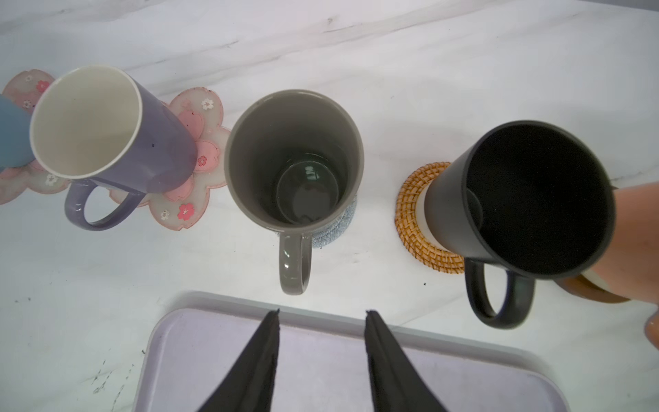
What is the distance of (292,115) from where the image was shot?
0.158 metres

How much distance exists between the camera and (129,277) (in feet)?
0.785

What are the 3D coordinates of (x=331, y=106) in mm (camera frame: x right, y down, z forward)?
(6, -50, 137)

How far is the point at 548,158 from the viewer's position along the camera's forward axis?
15.9 centimetres

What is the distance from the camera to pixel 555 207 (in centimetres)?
16.4

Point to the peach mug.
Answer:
(634, 231)

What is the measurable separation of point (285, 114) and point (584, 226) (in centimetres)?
20.1

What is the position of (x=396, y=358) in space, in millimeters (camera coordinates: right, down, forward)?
(22, 45, 68)

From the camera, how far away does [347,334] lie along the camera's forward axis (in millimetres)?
221

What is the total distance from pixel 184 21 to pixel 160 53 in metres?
0.050

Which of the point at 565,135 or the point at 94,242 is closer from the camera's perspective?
the point at 565,135

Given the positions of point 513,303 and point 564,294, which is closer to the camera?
point 513,303

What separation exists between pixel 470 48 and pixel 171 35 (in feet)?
1.209

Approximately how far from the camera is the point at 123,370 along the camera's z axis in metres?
0.224

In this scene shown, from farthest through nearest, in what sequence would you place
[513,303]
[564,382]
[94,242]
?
[94,242]
[564,382]
[513,303]

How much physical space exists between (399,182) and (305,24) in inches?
8.50

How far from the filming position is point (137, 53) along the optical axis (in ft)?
0.938

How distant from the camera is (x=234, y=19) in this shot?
291 mm
